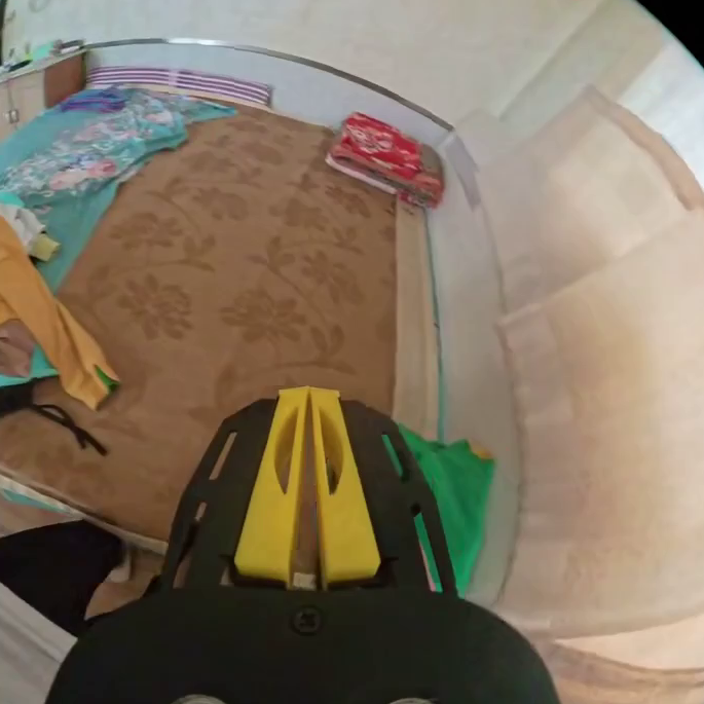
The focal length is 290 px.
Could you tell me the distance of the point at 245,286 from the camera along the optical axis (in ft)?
2.42

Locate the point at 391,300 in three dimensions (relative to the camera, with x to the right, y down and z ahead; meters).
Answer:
(0.129, -0.168, 0.952)

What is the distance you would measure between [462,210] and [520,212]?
356 mm

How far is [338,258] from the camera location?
3.089 feet

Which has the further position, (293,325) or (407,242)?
(407,242)

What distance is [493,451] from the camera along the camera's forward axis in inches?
24.77

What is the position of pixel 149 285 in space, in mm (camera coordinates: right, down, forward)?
(-503, -188, 617)

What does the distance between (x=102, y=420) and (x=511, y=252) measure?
3.698 ft

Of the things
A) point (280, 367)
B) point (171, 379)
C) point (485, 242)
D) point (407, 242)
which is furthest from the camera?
point (407, 242)

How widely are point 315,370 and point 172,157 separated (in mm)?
1050

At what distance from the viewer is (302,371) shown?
69.5 centimetres

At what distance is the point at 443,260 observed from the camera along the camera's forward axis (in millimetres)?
1125

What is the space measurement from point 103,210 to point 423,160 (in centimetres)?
137.4

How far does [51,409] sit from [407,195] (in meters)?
1.55

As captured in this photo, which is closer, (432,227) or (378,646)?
(378,646)

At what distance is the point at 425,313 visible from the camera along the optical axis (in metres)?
1.00

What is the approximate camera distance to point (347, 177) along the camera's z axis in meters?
1.25

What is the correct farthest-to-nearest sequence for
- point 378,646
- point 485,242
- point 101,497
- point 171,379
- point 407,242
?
point 407,242 → point 485,242 → point 171,379 → point 101,497 → point 378,646

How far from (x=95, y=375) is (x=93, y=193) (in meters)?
0.69

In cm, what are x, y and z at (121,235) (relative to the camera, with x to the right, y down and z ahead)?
(-64.7, -37.0, 64.6)

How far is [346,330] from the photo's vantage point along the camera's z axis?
0.81 meters

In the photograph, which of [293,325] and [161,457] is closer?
[161,457]

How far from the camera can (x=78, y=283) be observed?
0.53 m
